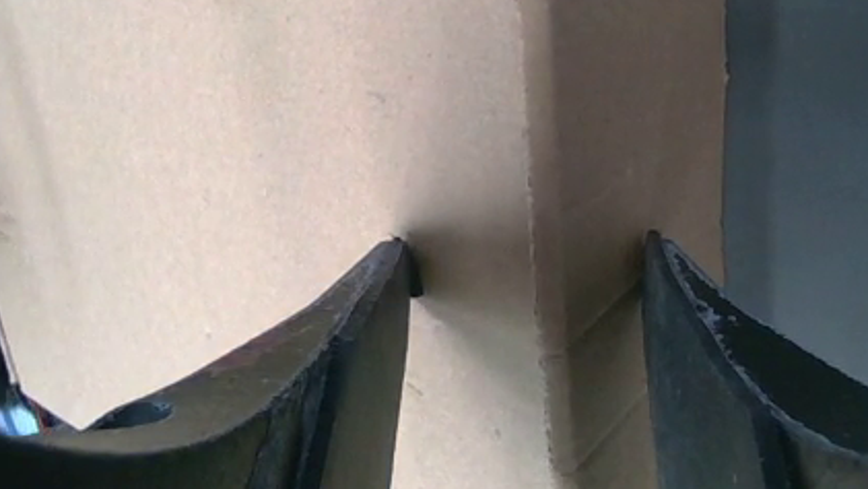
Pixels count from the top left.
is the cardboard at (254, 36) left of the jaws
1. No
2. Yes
2
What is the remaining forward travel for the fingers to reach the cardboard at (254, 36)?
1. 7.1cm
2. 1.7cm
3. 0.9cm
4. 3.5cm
4
